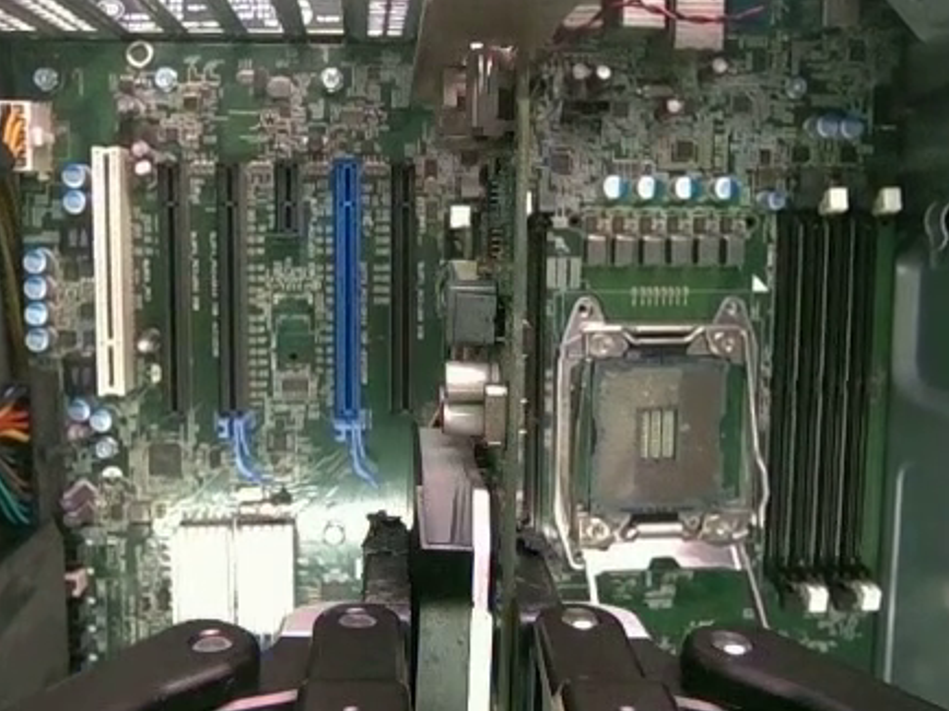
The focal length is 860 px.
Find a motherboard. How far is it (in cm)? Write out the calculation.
Position in the image: (270, 232)
Opposite edges: (28, 320), (885, 325)
Apparent span = √((885 − 28)² + (325 − 320)²) = 857 px
Actual span ≈ 31.4 cm
Distance = focal length × actual span ÷ apparent span = 860 × 31.4 ÷ 857 = 31.5 cm
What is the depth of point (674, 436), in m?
0.322
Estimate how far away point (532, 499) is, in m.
0.321
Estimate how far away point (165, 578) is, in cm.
31.6
